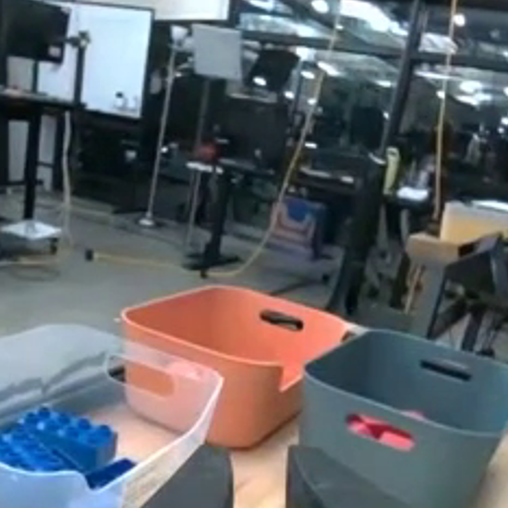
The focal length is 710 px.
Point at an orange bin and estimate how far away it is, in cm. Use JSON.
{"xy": [230, 328], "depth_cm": 71.3}
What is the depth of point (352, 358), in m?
0.605
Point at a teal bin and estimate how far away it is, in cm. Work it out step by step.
Location: (417, 450)
Endpoints: (310, 364), (492, 452)
Apparent size = √((492 − 310)² + (452 − 364)²) = 202 px
True size ≈ 14.6 cm
Distance from the camera = focal length × true size ÷ apparent size = 710 × 14.6 ÷ 202 = 51.3 cm
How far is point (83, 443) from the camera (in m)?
0.420
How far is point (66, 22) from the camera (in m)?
3.235
